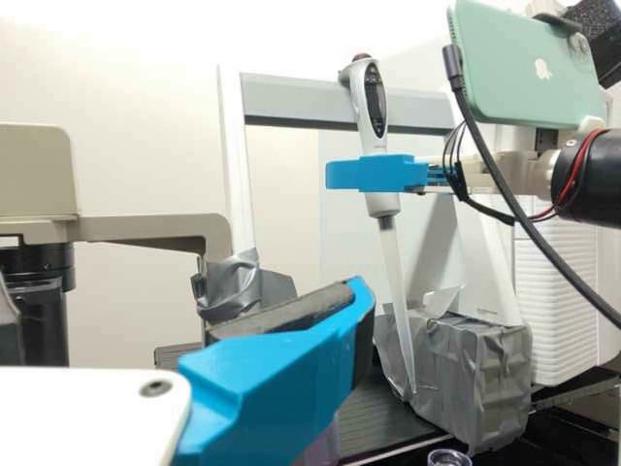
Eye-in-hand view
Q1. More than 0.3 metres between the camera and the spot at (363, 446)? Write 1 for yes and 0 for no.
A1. 1

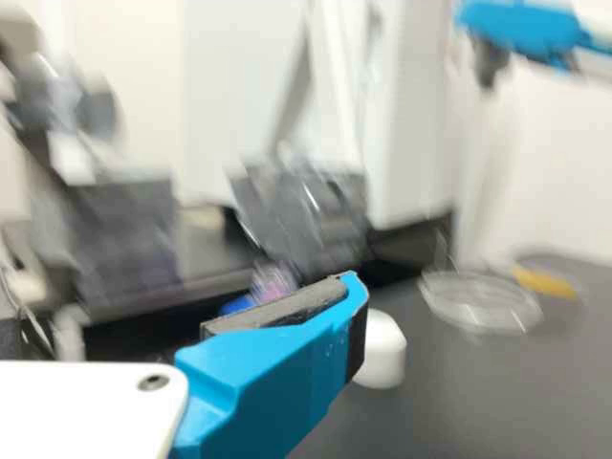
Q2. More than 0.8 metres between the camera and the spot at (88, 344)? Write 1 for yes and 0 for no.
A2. 0

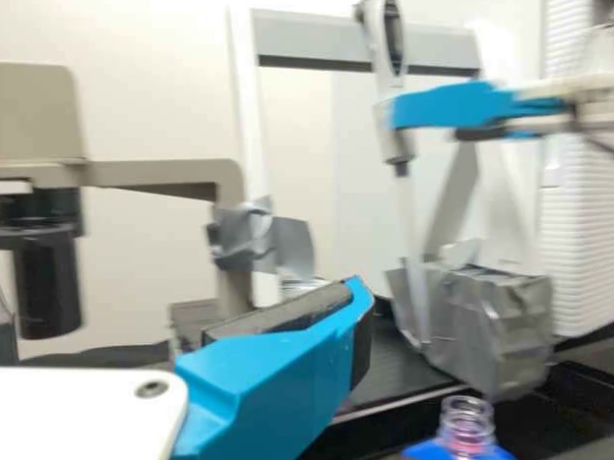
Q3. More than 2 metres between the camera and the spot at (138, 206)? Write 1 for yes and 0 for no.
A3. 0

